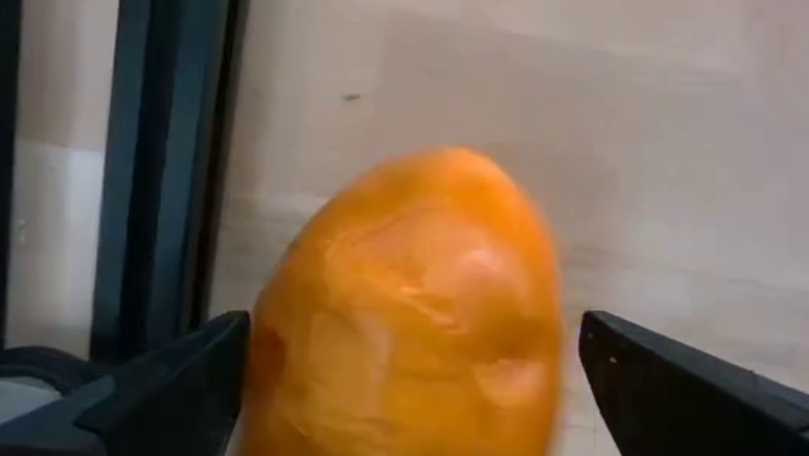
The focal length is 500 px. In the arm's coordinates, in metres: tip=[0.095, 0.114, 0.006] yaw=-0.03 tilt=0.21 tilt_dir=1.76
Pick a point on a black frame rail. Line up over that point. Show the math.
Black frame rail: at (184, 6)
Going straight down, the gripper lands at: (422, 336)
Gap right in the image ≈ -0.051 m
Gap up in the image ≈ 0.070 m
Image right, in the arm's axes = (cos(yaw), sin(yaw)) = (cos(-0.03), sin(-0.03)) = (1.000, -0.030)
Image up, in the arm's axes = (-sin(yaw), cos(yaw)) = (0.030, 1.000)
Move = gap right * image right + gap up * image up = -0.051 * (1.000, -0.030) + 0.070 * (0.030, 1.000) = (-0.049, 0.072) m
Target = tip + move = (0.095, 0.114) + (-0.049, 0.072) = (0.046, 0.186) m
Distance to move = sqrt((-0.049)^2 + 0.072^2) = 0.087 m
Lined up before the move (within 0.02 m)? 0.087 >= 0.02, so no
